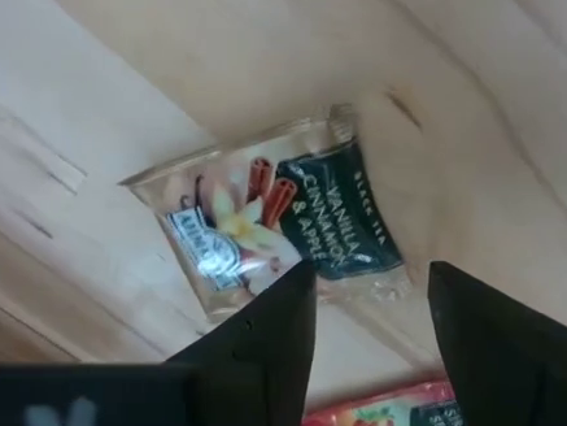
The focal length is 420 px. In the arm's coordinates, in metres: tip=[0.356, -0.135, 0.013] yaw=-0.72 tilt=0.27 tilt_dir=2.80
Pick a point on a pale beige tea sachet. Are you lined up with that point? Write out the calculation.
Pale beige tea sachet: at (273, 220)
Spot straight below the gripper: (383, 236)
Offset right in the image ≈ -0.033 m
Offset up in the image ≈ 0.003 m
Image right, in the arm's axes = (cos(yaw), sin(yaw)) = (cos(-0.72), sin(-0.72)) = (0.752, -0.659)
Image up, in the arm's axes = (-sin(yaw), cos(yaw)) = (0.659, 0.752)
Move = offset right × image right + offset up × image up = -0.033 × (0.752, -0.659) + 0.003 × (0.659, 0.752) = (-0.023, 0.024) m
New position = tip + move = (0.356, -0.135) + (-0.023, 0.024) = (0.333, -0.111) m
Distance to move = √((-0.023)² + 0.024²) = 0.033 m
Lined up (within 0.02 m)? 0.033 ≥ 0.02, so no
